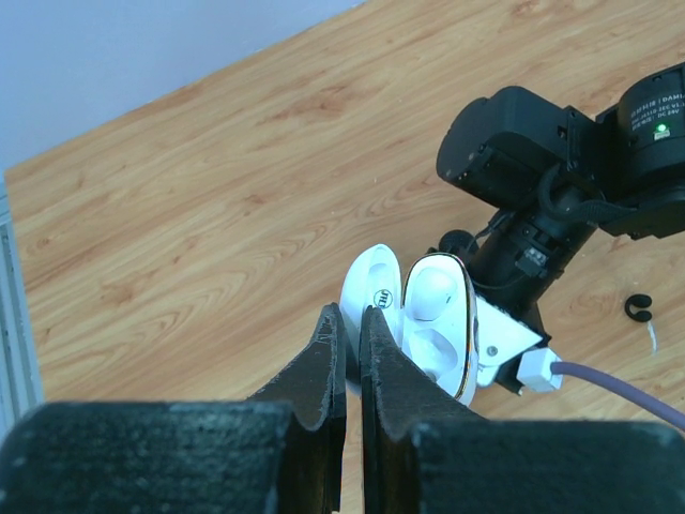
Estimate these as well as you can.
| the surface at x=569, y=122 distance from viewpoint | 27.1cm |
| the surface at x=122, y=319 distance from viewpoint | 51.5cm |
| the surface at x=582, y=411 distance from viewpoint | 39.9cm |
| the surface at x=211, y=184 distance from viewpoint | 58.1cm |
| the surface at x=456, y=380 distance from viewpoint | 14.1cm |
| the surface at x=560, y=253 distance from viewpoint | 30.4cm |
